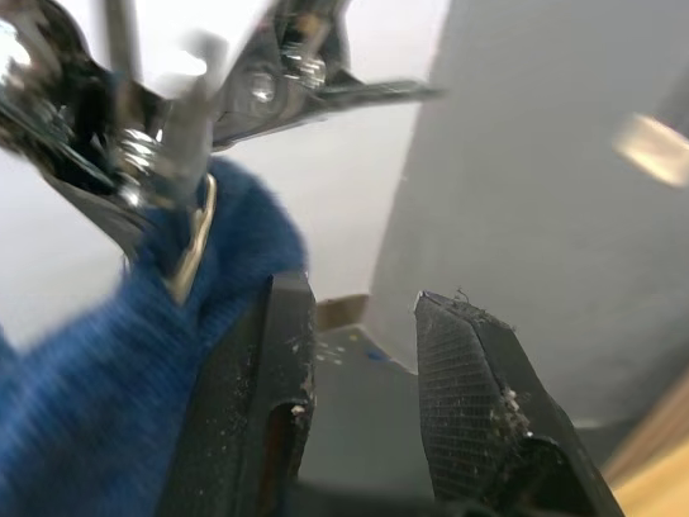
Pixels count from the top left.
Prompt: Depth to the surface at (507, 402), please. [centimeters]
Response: It's about 6.8 cm away.

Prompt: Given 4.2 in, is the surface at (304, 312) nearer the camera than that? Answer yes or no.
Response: yes

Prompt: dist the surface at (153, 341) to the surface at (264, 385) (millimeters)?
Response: 29 mm or so.

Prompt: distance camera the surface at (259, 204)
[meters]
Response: 0.111 m from the camera.

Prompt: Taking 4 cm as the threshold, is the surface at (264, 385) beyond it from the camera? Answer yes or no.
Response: yes

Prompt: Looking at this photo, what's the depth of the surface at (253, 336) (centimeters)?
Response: Roughly 7.6 cm from the viewpoint.

